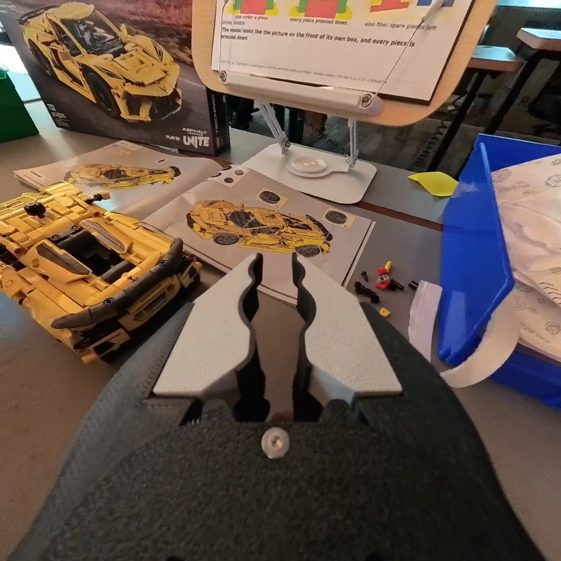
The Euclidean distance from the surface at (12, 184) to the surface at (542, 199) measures 69.6 cm.
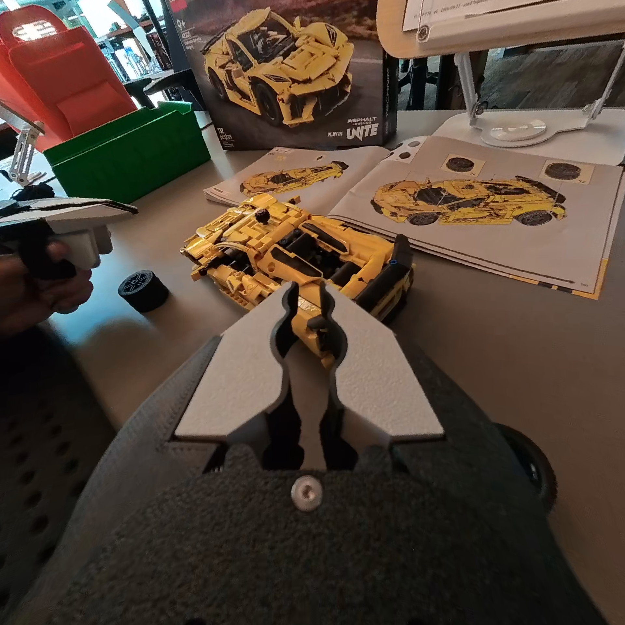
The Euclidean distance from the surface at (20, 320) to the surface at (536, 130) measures 66.0 cm.
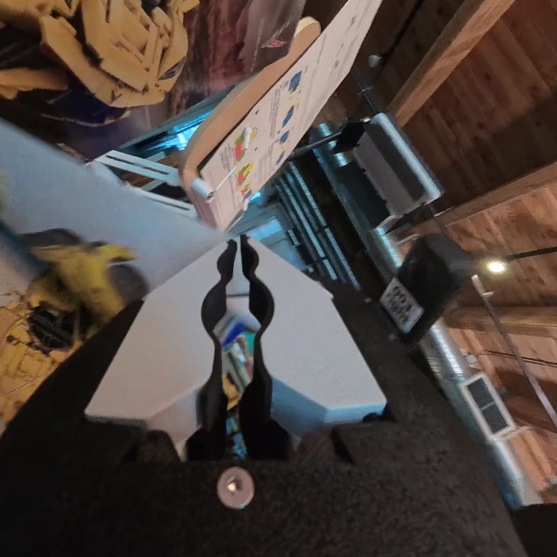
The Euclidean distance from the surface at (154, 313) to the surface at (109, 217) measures 9.1 cm.
